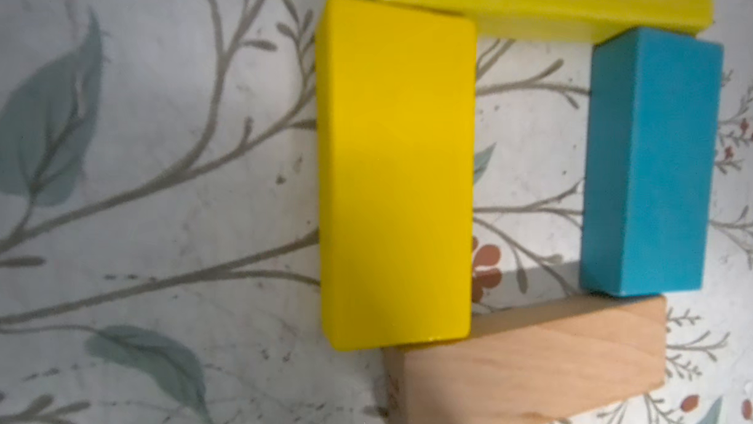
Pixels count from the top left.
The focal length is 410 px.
How wide must the gripper open to fit around the blue block?
1: 1.9 centimetres
2: 3.2 centimetres
Answer:
2
distance from camera to the blue block?
1: 5.8 centimetres
2: 2.1 centimetres
3: 9.9 centimetres
4: 3.5 centimetres
Answer:
3
